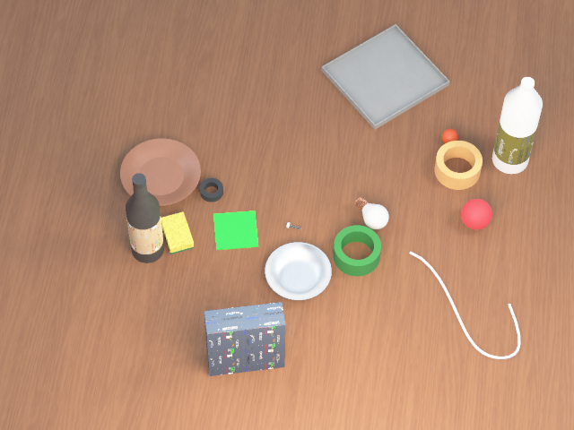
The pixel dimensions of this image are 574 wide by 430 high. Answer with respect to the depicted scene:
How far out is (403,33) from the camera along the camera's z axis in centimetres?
406.5

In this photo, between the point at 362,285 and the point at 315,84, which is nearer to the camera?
the point at 362,285

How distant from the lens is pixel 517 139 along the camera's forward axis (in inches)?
147.23

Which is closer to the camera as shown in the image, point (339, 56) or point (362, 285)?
point (362, 285)

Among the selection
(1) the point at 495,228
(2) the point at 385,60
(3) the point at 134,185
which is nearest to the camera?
(3) the point at 134,185

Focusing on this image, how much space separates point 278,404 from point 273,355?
0.111 meters

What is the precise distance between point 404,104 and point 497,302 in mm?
584

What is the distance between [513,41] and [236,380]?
1170 millimetres

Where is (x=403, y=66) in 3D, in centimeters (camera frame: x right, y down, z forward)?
(29.0, -37.1, 402.6)

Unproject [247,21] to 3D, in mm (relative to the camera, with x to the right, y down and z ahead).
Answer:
(-99, -494, 4101)

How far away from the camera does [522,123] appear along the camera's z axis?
145.03 inches

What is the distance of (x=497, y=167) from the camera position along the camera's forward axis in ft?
12.701

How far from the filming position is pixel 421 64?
4.030 metres

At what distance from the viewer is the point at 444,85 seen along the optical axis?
3.986m

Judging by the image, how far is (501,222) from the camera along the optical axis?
12.446ft

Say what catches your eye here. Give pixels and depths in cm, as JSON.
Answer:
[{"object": "ball", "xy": [476, 214], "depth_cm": 372.7}, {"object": "sponge", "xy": [177, 233], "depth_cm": 373.7}]

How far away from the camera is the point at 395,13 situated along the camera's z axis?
4118mm

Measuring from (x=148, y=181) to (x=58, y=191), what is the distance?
0.214 meters
